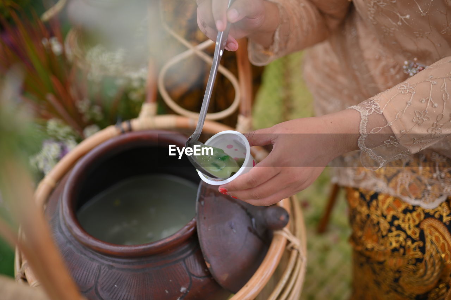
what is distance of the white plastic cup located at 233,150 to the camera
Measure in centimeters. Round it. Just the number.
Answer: 47
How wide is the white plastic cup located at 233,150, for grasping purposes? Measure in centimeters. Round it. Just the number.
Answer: 7
